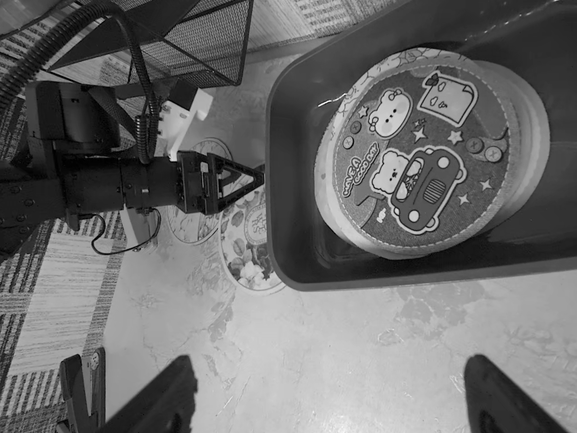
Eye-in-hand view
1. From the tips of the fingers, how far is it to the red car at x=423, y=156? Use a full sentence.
The separation between the fingertips and the red car at x=423, y=156 measures 23.5cm.
